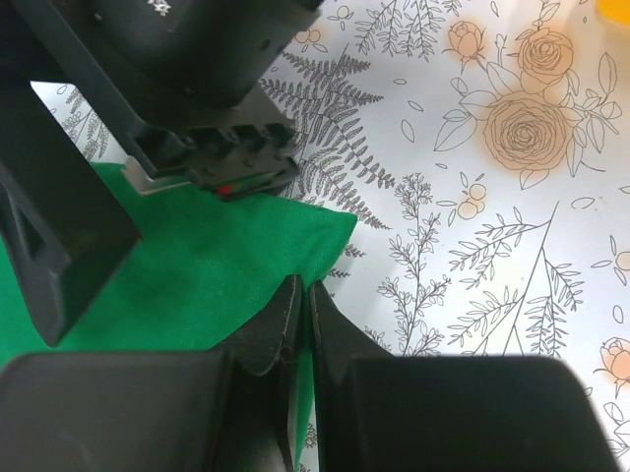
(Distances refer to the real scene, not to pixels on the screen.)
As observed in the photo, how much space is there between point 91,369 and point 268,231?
0.481 ft

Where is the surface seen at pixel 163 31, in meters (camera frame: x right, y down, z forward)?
(-0.036, -0.052, 0.096)

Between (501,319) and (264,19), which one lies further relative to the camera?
(501,319)

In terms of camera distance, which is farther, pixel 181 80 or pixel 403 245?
pixel 403 245

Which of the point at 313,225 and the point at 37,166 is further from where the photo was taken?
the point at 313,225

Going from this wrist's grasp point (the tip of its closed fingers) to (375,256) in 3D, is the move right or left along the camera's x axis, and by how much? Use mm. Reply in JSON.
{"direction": "right", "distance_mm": 35}

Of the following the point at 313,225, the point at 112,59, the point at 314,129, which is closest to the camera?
the point at 112,59

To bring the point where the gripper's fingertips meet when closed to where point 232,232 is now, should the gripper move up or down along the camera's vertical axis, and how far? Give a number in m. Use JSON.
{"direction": "up", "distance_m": 0.021}

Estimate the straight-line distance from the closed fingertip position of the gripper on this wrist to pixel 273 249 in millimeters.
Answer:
35

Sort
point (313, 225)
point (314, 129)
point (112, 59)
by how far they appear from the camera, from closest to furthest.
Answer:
point (112, 59)
point (313, 225)
point (314, 129)

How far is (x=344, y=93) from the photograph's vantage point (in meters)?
0.199

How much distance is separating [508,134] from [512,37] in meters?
0.050

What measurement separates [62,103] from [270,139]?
0.151 m

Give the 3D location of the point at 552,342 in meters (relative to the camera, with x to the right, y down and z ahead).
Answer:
(0.117, 0.049, 0.182)

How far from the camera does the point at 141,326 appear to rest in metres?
0.188

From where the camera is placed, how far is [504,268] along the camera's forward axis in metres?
0.186

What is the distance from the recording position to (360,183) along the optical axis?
195 mm

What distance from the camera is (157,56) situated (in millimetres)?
100

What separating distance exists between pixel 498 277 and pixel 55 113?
253 mm

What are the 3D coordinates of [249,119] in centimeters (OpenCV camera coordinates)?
(-1.9, -4.1, 13.0)

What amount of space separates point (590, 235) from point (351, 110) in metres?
0.131

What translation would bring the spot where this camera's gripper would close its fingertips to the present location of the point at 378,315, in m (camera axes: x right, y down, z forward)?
(0.036, 0.019, 0.041)

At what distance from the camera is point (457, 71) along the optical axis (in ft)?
0.638

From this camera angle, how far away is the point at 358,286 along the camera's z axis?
0.630ft

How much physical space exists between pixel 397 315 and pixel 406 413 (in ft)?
0.539

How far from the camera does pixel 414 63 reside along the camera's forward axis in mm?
197

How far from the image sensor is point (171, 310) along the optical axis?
18.6 centimetres
